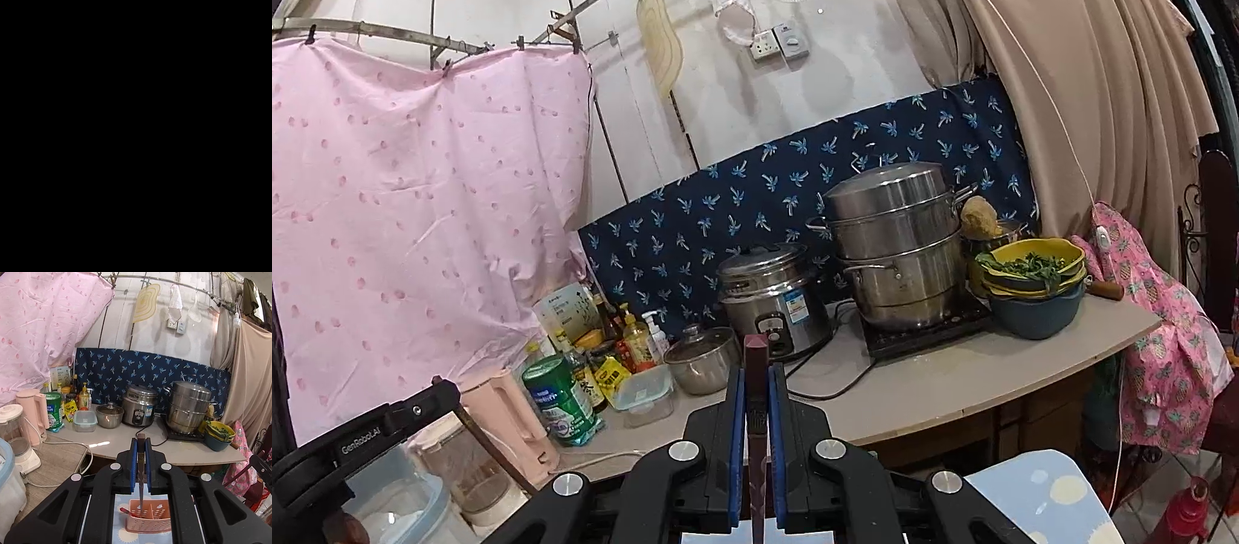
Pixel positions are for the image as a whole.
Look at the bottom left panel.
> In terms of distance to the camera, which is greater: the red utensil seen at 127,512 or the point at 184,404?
the point at 184,404
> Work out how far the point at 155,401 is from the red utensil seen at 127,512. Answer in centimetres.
74.2 centimetres
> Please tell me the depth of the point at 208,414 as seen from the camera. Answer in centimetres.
87.7 centimetres
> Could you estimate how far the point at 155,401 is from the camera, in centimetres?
87.8 centimetres
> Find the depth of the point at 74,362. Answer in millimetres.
1004 millimetres
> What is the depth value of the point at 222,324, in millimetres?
849 millimetres
